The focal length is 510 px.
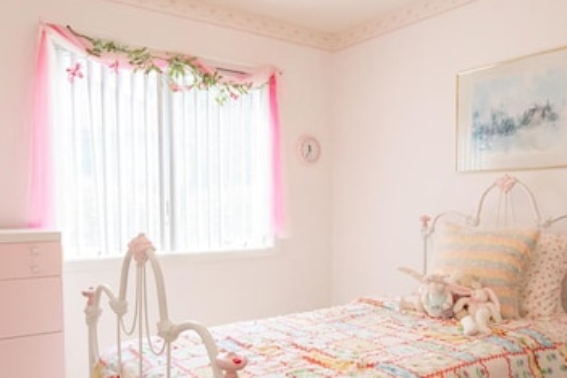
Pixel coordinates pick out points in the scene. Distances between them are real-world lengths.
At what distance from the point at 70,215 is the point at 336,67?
236 centimetres

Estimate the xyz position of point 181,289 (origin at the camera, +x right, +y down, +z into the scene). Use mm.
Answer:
(-689, 692, 3384)

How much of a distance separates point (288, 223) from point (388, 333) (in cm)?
178

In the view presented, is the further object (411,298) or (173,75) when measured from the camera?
(173,75)

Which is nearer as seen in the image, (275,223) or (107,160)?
(107,160)

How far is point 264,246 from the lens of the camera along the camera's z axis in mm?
3809

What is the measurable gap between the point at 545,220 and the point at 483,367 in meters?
1.25

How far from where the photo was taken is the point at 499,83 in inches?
120

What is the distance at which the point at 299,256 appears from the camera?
399 centimetres

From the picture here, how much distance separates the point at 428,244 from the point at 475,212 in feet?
1.31

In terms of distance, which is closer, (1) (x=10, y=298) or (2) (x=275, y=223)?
(1) (x=10, y=298)

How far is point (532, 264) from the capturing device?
2.58m

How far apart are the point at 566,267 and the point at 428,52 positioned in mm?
1668

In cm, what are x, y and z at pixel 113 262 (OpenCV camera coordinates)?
(-106, 47, 313)

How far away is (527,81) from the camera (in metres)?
2.93

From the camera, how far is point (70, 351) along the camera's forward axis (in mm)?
2931

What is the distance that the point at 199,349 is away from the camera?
6.37ft

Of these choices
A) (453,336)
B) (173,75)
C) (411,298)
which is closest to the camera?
(453,336)

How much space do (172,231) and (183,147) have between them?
57cm

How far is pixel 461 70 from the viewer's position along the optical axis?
3.27 metres

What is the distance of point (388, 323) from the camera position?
7.92 feet

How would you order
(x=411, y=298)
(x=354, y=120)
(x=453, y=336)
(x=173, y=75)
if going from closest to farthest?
(x=453, y=336) < (x=411, y=298) < (x=173, y=75) < (x=354, y=120)

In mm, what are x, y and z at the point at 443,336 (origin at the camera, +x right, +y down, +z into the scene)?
(700, 650, 2156)
